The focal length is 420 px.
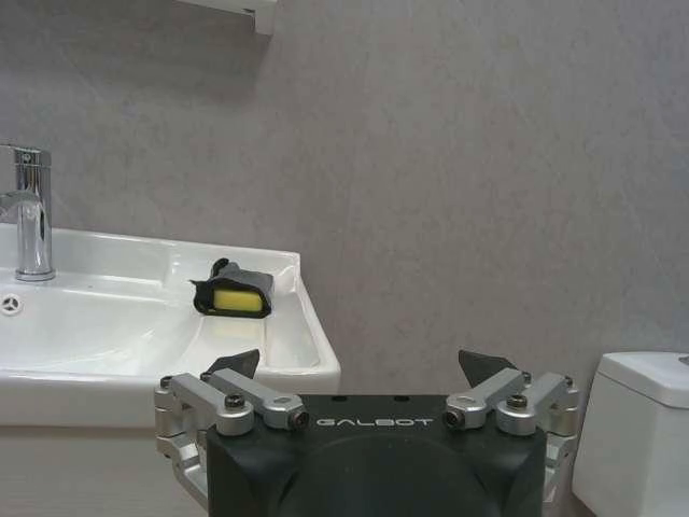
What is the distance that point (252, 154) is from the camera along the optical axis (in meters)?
0.727

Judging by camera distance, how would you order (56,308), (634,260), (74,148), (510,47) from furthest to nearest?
1. (634,260)
2. (510,47)
3. (74,148)
4. (56,308)

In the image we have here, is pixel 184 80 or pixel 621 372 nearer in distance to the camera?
pixel 184 80

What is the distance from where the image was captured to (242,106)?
0.711m

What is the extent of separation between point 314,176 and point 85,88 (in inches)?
15.40

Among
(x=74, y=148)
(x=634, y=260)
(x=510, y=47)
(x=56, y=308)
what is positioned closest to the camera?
(x=56, y=308)

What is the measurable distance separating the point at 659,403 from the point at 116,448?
0.887 meters

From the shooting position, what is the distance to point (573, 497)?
928mm

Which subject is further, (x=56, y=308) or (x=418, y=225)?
(x=418, y=225)

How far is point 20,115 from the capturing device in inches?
25.80

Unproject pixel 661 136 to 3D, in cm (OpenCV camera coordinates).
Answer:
(67.1, -25.8, 85.8)

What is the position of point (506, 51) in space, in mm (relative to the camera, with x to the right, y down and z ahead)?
(315, -391, 775)

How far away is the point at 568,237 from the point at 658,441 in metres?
0.406

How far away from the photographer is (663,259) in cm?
90.3

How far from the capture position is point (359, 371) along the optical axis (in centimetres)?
82.5

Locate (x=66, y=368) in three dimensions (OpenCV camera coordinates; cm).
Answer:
(-36.7, 14.6, 56.5)

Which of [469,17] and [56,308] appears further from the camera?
[469,17]

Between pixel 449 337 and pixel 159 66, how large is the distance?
718mm

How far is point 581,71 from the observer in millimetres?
807

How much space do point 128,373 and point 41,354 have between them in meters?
0.137

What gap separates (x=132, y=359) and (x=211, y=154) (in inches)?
13.89

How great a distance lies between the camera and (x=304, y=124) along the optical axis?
28.90 inches

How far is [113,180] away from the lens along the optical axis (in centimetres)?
69.4
